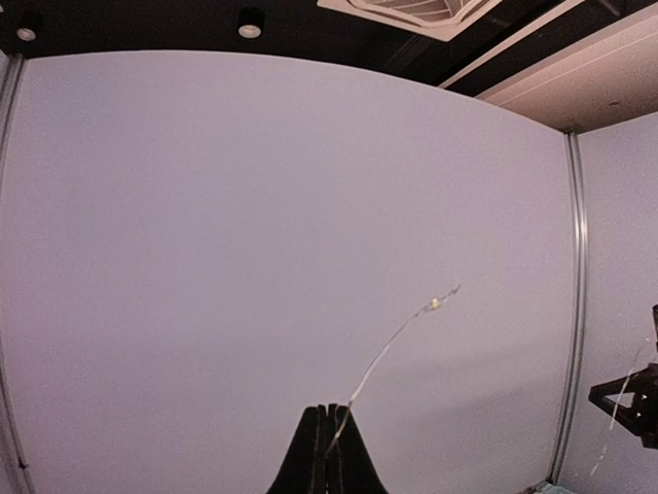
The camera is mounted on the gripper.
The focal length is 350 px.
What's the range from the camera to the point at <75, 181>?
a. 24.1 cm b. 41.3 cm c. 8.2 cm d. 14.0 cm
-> b.
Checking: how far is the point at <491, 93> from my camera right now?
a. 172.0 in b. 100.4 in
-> b.
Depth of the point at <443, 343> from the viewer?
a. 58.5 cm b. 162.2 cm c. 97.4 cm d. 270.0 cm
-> a.
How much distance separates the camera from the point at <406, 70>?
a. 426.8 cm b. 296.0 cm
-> b.
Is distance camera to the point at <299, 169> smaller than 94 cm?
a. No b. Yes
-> b.
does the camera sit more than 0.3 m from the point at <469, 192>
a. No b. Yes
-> b.
